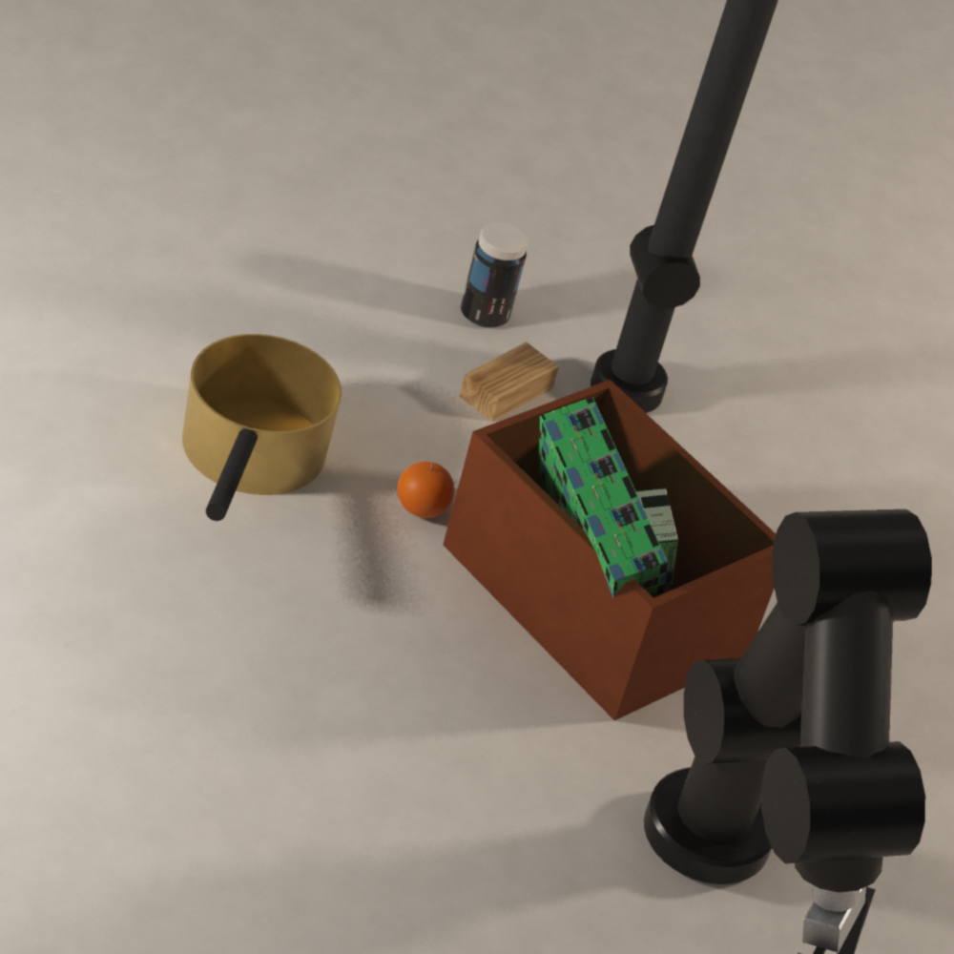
Of the jar @ x=494, y=275 and the box @ x=599, y=495, which lies nearer to the camera? Answer in a sentence.

The jar @ x=494, y=275 and the box @ x=599, y=495 differ in depth, and the closer of them is the box.

Of the spot at pixel x=858, y=565 and the pot @ x=259, y=416, which lies nearer to the camera? Answer in a sentence.

The spot at pixel x=858, y=565 and the pot @ x=259, y=416 differ in depth, and the closer of them is the spot at pixel x=858, y=565.

Of the spot at pixel x=901, y=860 and the spot at pixel x=890, y=498, which lies nearer to the camera? Answer in a sentence.

The spot at pixel x=901, y=860 and the spot at pixel x=890, y=498 differ in depth, and the closer of them is the spot at pixel x=901, y=860.

